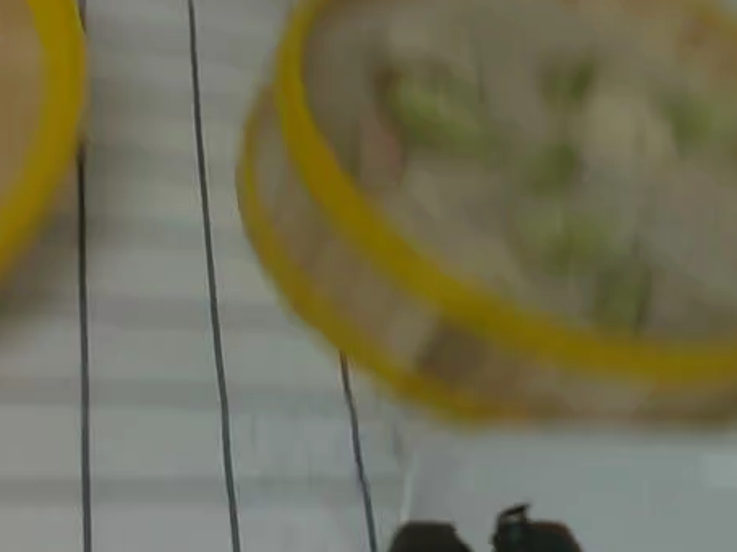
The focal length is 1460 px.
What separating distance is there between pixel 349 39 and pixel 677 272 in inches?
6.43

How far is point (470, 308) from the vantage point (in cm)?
49.6

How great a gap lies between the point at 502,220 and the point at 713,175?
0.112 m

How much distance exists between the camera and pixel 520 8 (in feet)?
2.121

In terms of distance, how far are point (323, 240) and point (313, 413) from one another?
0.204 feet

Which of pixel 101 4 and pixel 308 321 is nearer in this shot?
pixel 308 321

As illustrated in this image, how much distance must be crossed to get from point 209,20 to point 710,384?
0.274 metres

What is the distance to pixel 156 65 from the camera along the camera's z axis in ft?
2.024

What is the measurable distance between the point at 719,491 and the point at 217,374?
195 millimetres

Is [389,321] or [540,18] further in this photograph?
[540,18]

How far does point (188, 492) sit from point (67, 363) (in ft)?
0.209

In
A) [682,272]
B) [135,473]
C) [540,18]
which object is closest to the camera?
[135,473]

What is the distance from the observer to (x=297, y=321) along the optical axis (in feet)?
1.809

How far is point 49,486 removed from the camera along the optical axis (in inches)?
18.81

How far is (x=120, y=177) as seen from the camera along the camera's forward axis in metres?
0.572

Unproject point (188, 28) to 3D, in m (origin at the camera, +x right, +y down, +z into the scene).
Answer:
(-0.077, -0.107, 0.637)

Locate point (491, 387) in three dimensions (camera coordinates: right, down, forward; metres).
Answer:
(0.044, 0.040, 0.526)

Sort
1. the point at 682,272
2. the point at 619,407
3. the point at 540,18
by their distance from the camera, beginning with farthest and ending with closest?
the point at 540,18 → the point at 682,272 → the point at 619,407

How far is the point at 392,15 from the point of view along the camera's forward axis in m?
0.608

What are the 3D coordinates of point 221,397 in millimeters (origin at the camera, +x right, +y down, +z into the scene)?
(-52, 43, 518)

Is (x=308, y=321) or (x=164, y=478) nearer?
(x=164, y=478)

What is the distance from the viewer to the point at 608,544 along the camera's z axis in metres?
0.521

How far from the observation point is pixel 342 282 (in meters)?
0.529
